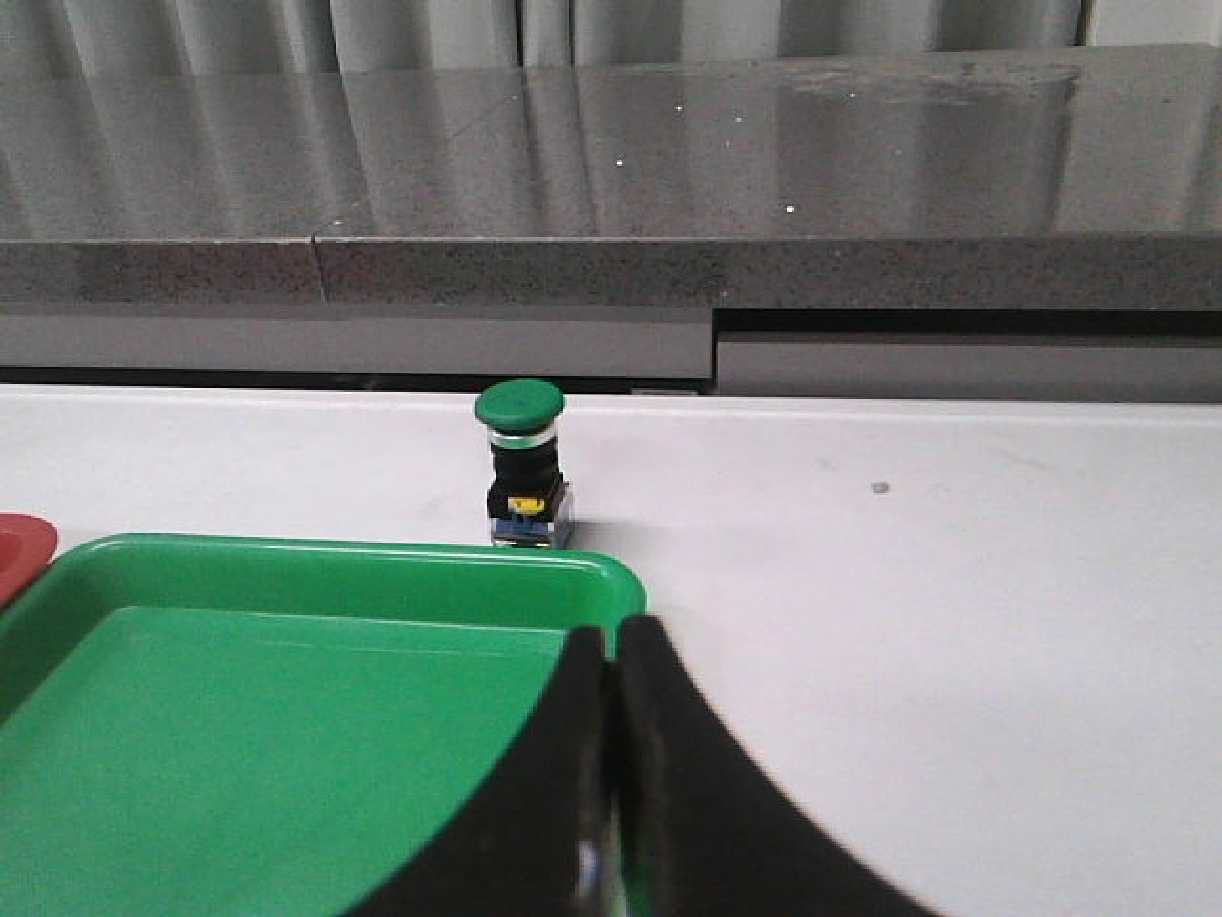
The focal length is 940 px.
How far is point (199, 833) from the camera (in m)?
0.304
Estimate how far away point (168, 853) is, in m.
0.297
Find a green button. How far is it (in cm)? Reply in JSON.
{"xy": [520, 405], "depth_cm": 38.8}
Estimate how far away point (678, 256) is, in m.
0.501
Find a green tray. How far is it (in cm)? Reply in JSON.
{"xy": [249, 721], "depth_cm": 34.6}
